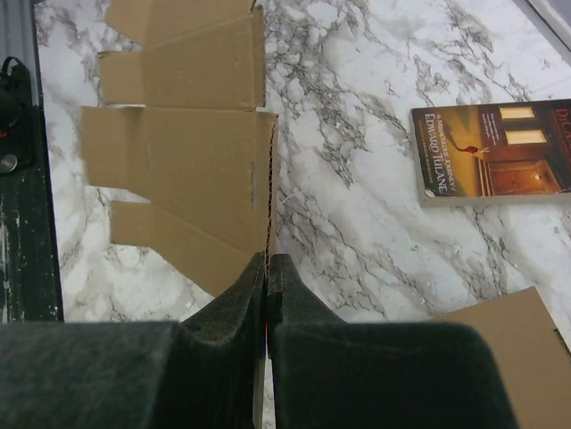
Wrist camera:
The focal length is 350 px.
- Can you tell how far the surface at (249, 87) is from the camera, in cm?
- I'd estimate 19.2 centimetres.
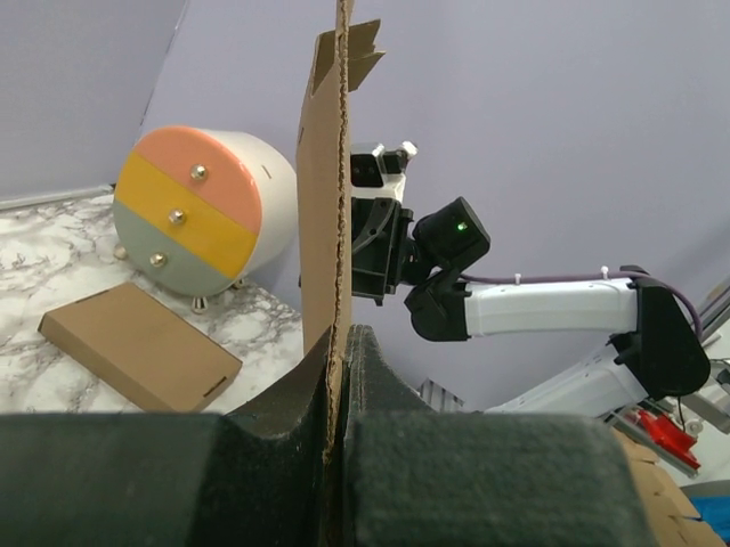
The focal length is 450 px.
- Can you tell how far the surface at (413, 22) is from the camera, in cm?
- I'd estimate 70.6 centimetres.
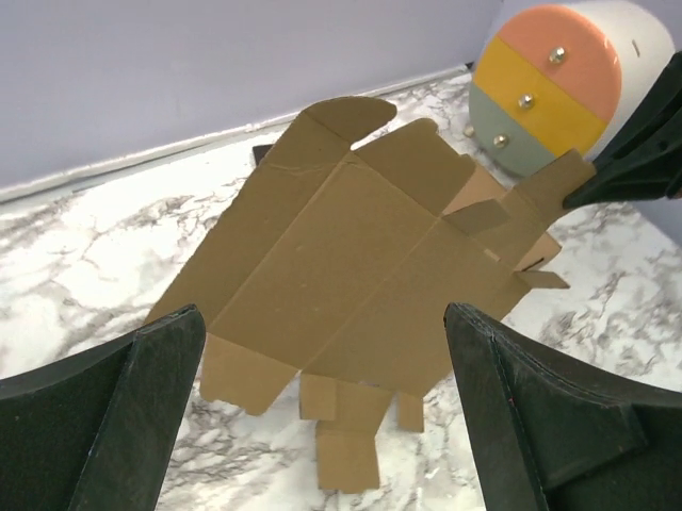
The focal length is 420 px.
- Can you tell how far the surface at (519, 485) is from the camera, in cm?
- I'd estimate 9.1 centimetres.
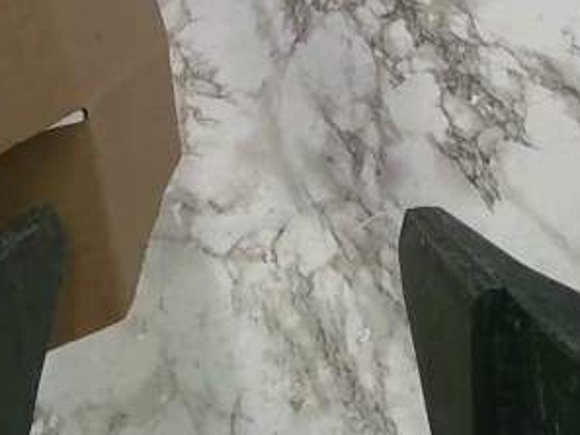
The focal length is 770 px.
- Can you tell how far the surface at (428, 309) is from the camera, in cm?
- I'd estimate 13.3 centimetres.
